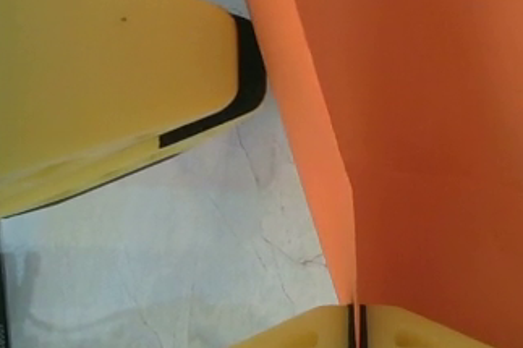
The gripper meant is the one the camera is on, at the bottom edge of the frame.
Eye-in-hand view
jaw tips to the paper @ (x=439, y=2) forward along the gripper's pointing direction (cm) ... 2.8
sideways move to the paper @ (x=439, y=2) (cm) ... right 1.2
